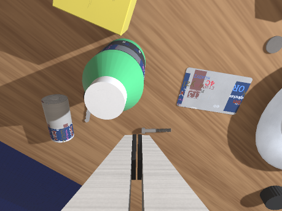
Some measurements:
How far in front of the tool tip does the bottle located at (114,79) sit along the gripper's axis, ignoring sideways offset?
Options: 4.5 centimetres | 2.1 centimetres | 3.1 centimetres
4.5 centimetres
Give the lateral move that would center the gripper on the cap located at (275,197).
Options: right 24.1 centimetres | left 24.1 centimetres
right 24.1 centimetres
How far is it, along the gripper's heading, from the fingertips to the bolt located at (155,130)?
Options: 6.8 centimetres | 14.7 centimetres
14.7 centimetres
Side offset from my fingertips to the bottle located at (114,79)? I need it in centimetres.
Left 1.7 centimetres
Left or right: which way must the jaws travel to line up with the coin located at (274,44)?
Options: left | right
right
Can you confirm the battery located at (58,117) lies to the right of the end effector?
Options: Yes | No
No
